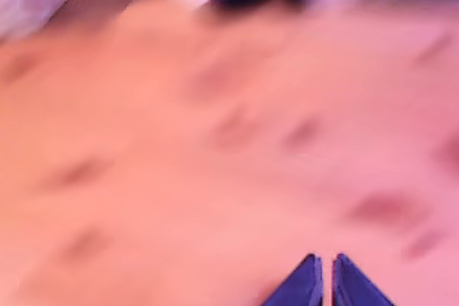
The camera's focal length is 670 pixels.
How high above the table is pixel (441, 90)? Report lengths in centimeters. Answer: 0.0
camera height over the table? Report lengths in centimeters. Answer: 33.4
